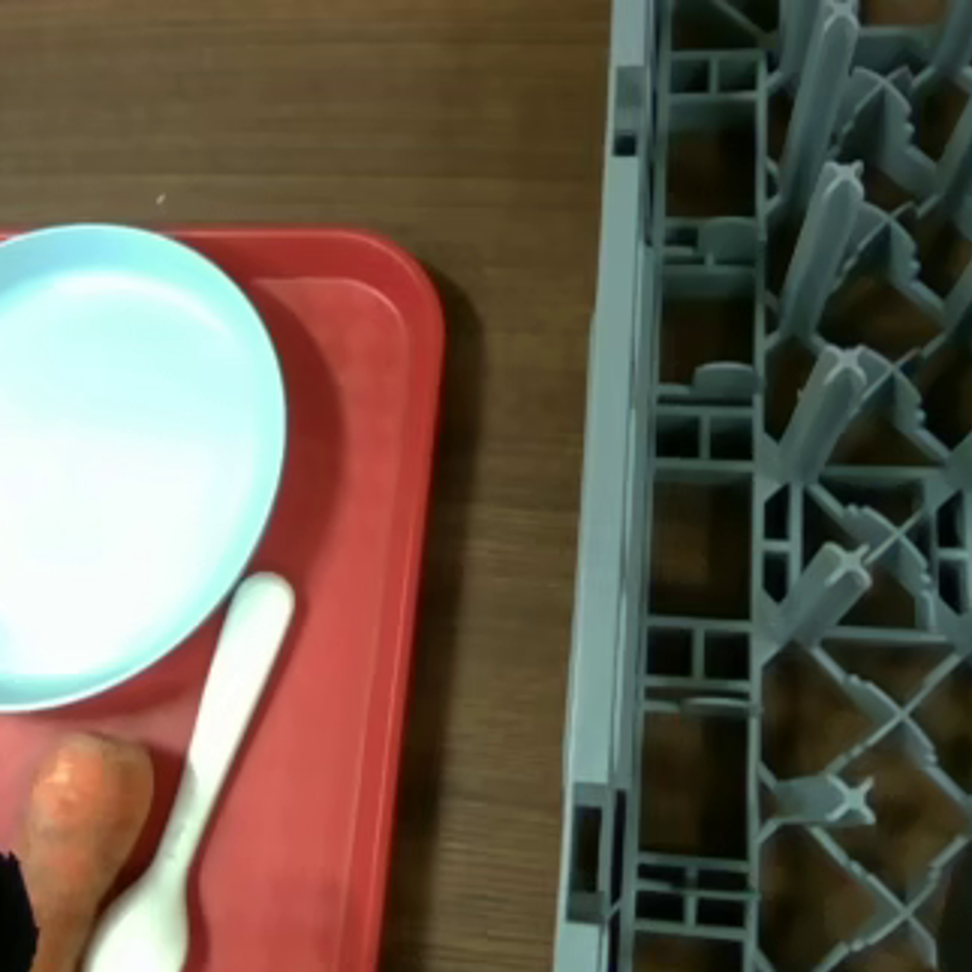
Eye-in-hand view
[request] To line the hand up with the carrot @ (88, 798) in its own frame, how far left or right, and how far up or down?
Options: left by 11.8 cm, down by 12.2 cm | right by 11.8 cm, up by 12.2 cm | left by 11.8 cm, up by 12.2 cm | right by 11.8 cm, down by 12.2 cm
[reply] left by 11.8 cm, down by 12.2 cm
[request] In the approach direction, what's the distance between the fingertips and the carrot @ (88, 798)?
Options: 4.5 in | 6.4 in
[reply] 6.4 in
